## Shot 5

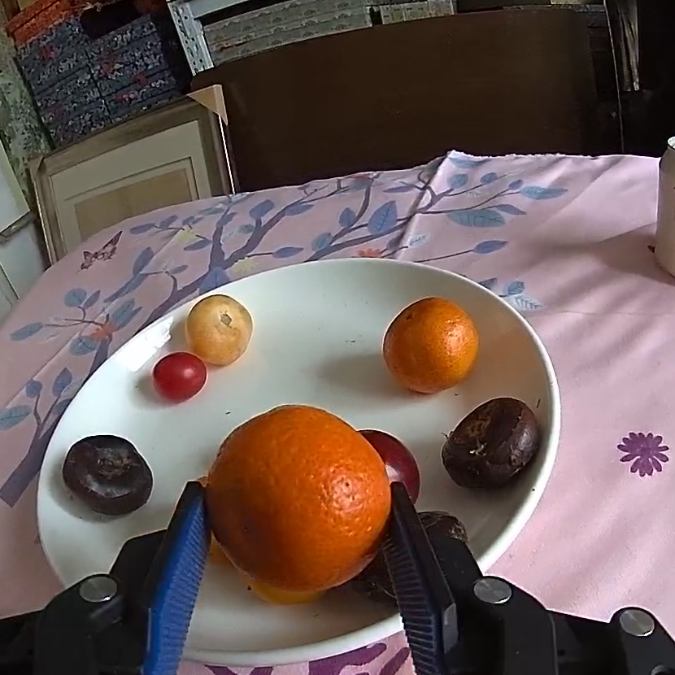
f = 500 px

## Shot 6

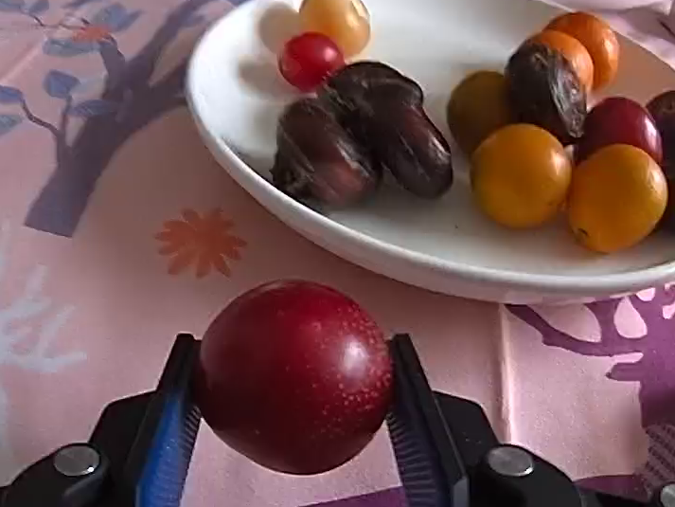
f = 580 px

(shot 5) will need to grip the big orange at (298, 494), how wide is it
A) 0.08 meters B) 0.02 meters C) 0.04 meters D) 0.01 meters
C) 0.04 meters
